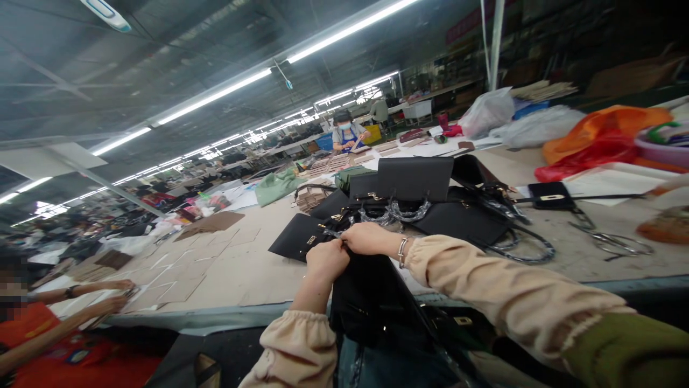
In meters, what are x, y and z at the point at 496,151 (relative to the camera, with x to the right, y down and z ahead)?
(0.856, -0.347, 0.910)

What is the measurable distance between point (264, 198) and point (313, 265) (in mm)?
1194

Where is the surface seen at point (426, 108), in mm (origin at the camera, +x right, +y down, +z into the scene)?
(2021, -2801, 3869)

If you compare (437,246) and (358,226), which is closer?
(437,246)

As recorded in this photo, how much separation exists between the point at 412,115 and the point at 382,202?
4.729m

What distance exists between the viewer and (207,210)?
5.026ft

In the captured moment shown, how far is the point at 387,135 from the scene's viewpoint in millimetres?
4890

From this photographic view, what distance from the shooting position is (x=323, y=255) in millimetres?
306

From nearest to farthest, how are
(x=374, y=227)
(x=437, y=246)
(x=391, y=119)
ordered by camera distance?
(x=437, y=246) → (x=374, y=227) → (x=391, y=119)

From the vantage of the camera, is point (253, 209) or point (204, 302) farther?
point (253, 209)

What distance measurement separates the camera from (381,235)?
0.987 feet

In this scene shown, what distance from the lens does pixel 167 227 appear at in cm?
158.4

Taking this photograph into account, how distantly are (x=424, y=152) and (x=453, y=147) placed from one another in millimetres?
192

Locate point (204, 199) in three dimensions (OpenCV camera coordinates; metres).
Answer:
(-1.301, 0.000, 1.605)

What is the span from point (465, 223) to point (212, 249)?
1.242m

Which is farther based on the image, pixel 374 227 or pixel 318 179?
pixel 318 179

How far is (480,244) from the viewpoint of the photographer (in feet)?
1.475

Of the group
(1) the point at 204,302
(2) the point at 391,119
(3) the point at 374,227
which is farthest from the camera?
(2) the point at 391,119

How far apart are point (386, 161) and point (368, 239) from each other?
0.410 meters

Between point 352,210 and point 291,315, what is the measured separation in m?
0.498

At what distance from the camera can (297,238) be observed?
657 mm

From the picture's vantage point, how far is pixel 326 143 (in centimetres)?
387.8

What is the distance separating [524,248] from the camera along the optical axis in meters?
0.438
